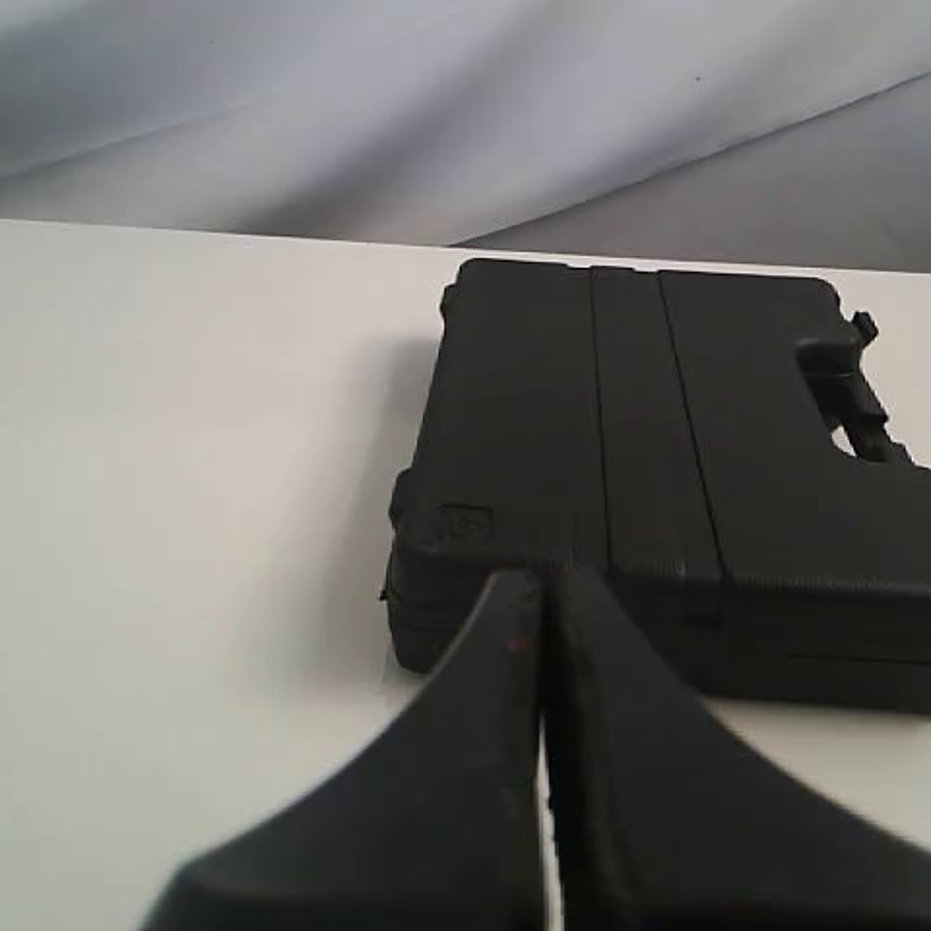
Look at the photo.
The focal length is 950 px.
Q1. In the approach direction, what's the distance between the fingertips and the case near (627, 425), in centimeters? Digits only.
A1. 26.3

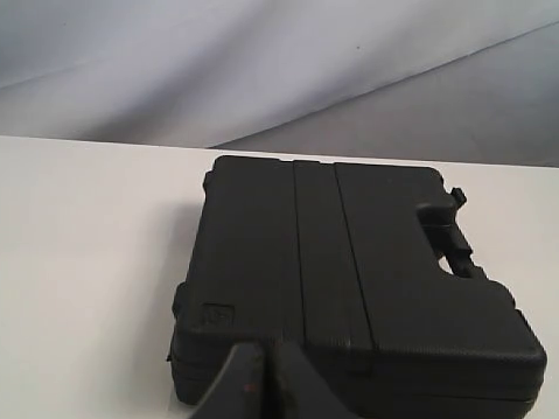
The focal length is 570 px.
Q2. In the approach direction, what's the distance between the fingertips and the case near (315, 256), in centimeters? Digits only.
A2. 26.4

